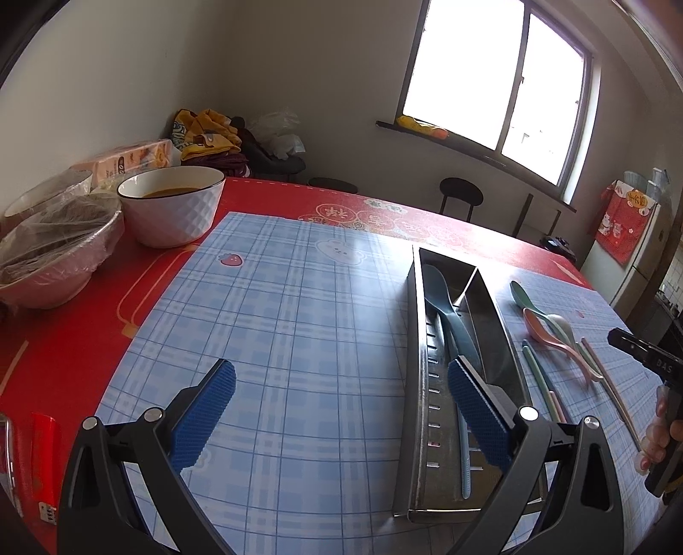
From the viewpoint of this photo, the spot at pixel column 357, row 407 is 0.166 metres away.
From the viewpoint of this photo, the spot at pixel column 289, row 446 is 0.133 metres away.
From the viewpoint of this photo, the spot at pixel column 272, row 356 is 0.186 metres away.
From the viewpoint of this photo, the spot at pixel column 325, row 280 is 0.278 metres away.
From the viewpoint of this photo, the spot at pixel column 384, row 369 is 0.196 metres away.
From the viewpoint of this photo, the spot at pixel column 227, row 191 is 0.448 metres away.
